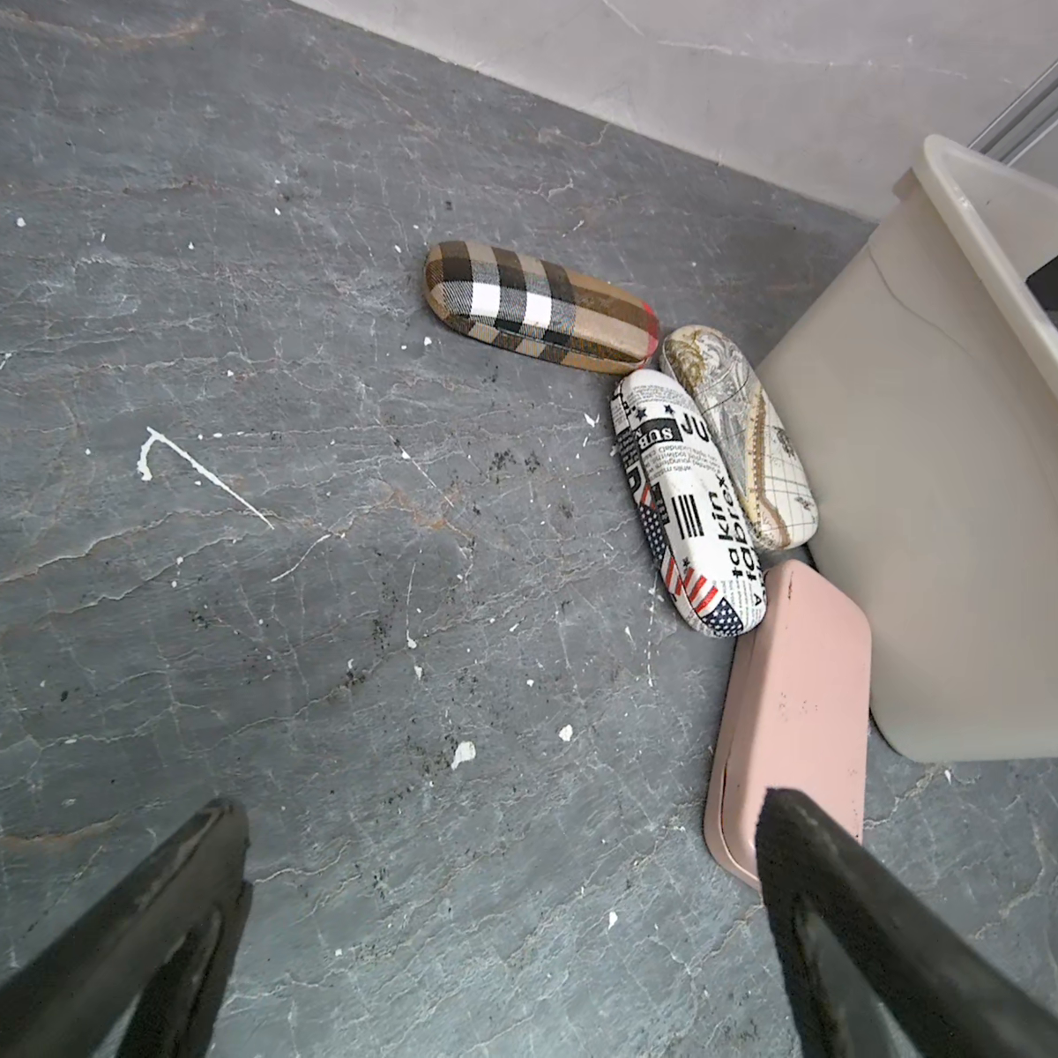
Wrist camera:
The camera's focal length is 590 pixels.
To bring the pink case at 793,721 to the plaid case at 500,295, is the motion to the right or to the left in the image?

Left

Assuming the plaid case at 500,295 stays put, should the pink case at 793,721 be carried down or up in the picture to reach it?

Up

Is the plaid case at 500,295 narrow enough to fit between fingers that open to 7 cm?

Yes

